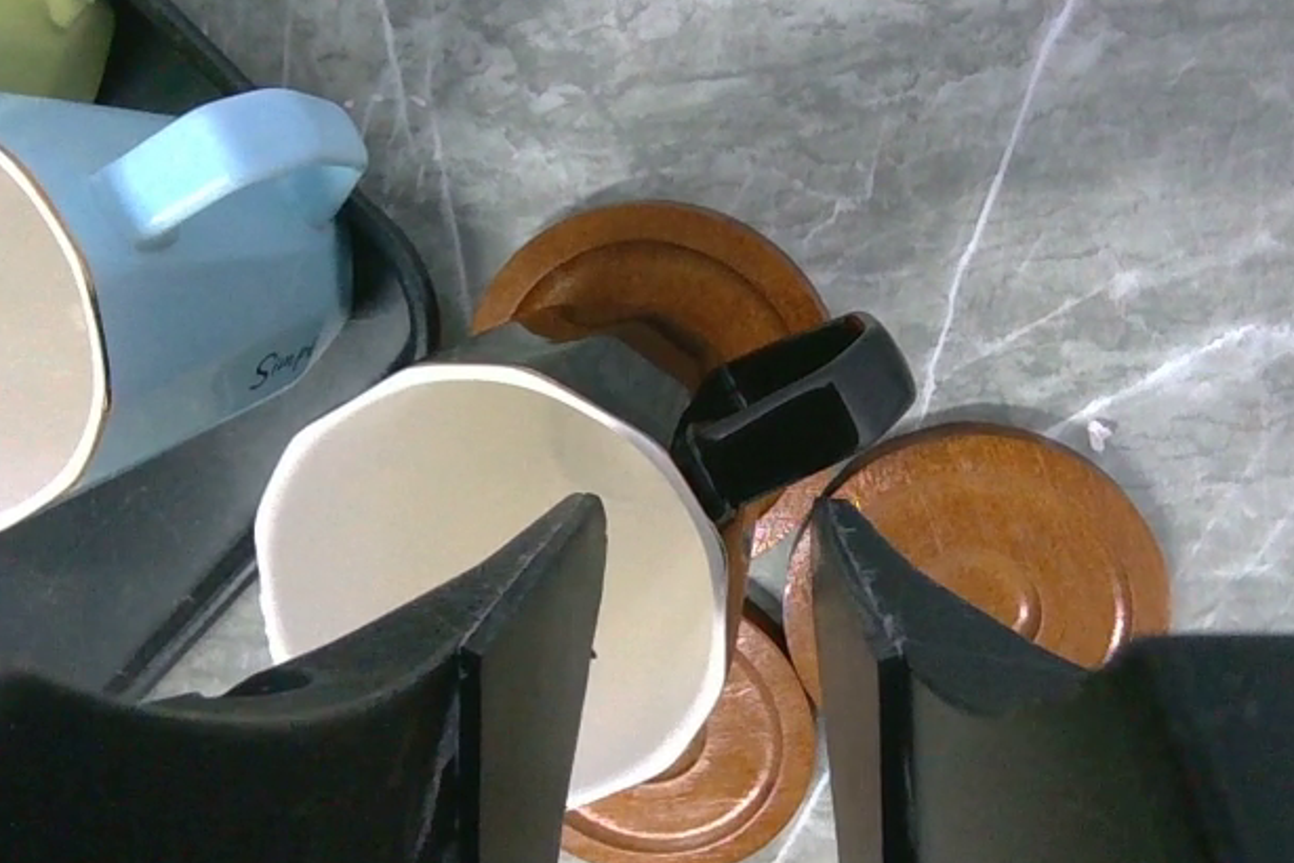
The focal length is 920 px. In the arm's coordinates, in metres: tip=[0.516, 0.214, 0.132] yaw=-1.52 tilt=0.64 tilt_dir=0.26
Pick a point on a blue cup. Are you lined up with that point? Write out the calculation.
Blue cup: pixel (91, 253)
Spot straight below the gripper: (707, 512)
Offset right in the picture ≈ -0.109 m
Offset up in the picture ≈ 0.041 m
Picture right, in the arm's axes = (cos(yaw), sin(yaw)) = (cos(-1.52), sin(-1.52)) = (0.051, -0.999)
Picture up, in the arm's axes = (-sin(yaw), cos(yaw)) = (0.999, 0.051)
Move = offset right * picture right + offset up * picture up = -0.109 * (0.051, -0.999) + 0.041 * (0.999, 0.051) = (0.035, 0.111) m
Goal = tip + move = (0.516, 0.214) + (0.035, 0.111) = (0.551, 0.325) m
Distance to move = sqrt(0.035^2 + 0.111^2) = 0.116 m
Lined up (within 0.02 m)? 0.116 >= 0.02, so no
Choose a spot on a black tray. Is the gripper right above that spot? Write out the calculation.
Black tray: pixel (78, 596)
Spot straight below the gripper: (707, 512)
Offset right in the picture ≈ -0.245 m
Offset up in the picture ≈ -0.088 m
Picture right, in the arm's axes = (cos(yaw), sin(yaw)) = (cos(-1.52), sin(-1.52)) = (0.051, -0.999)
Picture up, in the arm's axes = (-sin(yaw), cos(yaw)) = (0.999, 0.051)
Move = offset right * picture right + offset up * picture up = -0.245 * (0.051, -0.999) + (-0.088) * (0.999, 0.051) = (-0.100, 0.240) m
Goal = tip + move = (0.516, 0.214) + (-0.100, 0.240) = (0.416, 0.454) m
Distance to move = sqrt((-0.100)^2 + 0.240^2) = 0.260 m
Lined up (within 0.02 m)? 0.260 >= 0.02, so no
